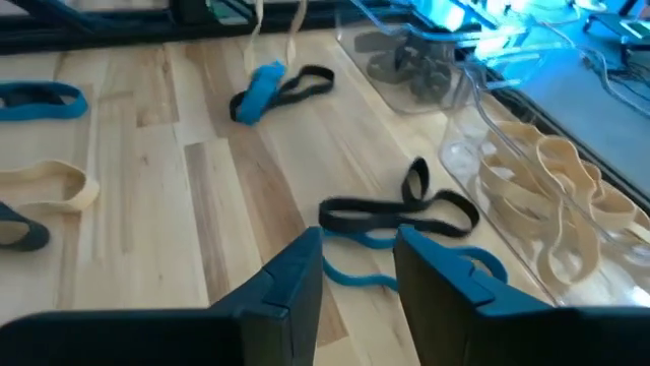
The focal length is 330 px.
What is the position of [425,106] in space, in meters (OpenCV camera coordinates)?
(0.119, -0.097, 0.420)

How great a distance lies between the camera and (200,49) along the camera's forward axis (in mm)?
463

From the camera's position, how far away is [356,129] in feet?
1.25

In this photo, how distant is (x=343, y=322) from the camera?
238mm

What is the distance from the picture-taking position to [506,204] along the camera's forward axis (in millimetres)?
306

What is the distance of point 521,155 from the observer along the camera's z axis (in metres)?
0.33

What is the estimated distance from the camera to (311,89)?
409 millimetres

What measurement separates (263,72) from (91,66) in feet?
0.79

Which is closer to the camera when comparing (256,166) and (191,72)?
(256,166)

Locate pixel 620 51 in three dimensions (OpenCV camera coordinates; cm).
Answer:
(228.3, -103.7, 258.4)

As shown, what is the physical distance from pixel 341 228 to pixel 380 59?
25.8 centimetres

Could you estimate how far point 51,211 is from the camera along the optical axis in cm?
27.1

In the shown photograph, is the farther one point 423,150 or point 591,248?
point 423,150

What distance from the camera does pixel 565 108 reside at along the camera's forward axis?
42.5 cm

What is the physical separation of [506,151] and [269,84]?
257 millimetres

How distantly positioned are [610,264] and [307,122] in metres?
0.33

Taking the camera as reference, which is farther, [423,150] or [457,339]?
[423,150]
